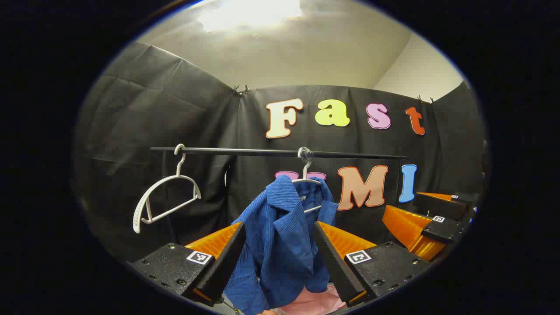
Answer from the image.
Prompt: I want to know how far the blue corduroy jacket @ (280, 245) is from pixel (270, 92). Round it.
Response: 1.12 m

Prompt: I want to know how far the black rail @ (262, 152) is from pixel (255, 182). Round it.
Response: 0.60 m

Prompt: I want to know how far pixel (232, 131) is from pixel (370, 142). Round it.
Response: 0.93 m

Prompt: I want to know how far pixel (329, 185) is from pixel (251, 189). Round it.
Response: 0.48 m

